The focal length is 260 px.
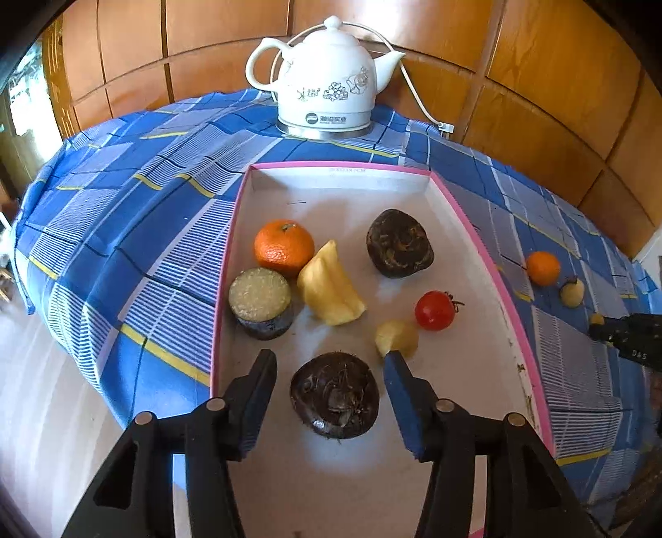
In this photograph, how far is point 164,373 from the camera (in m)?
0.130

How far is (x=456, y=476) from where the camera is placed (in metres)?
0.045

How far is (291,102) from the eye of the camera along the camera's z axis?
0.281 meters

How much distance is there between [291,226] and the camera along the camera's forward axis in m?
0.156

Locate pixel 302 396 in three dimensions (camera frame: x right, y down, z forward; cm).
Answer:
(-1.3, 5.1, 11.3)

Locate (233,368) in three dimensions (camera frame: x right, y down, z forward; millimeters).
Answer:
(-55, 46, 134)

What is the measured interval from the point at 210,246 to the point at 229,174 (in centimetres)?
11.4

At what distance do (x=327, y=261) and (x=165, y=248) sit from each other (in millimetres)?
148

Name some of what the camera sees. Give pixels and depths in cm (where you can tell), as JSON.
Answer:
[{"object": "small yellow fruit", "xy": [398, 339], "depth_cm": 13.3}, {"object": "dark brown water chestnut", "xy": [334, 400]}, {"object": "yellow starfruit slice", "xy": [331, 286], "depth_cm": 14.2}, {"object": "white electric kettle", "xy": [327, 91], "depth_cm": 25.8}, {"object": "cherry tomato", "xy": [435, 311], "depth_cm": 14.6}, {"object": "pink-rimmed tray", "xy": [476, 244], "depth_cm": 17.9}]

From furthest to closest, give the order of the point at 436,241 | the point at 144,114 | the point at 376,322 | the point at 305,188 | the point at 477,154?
the point at 144,114, the point at 477,154, the point at 305,188, the point at 436,241, the point at 376,322

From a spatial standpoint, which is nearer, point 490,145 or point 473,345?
point 473,345

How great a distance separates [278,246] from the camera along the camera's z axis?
150 millimetres

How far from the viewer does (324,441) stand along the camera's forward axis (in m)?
0.119

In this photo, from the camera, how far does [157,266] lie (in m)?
0.174

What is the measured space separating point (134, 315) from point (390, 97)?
1.803 feet

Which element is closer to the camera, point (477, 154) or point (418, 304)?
point (418, 304)

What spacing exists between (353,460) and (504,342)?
0.425 ft

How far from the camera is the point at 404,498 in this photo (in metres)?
0.101
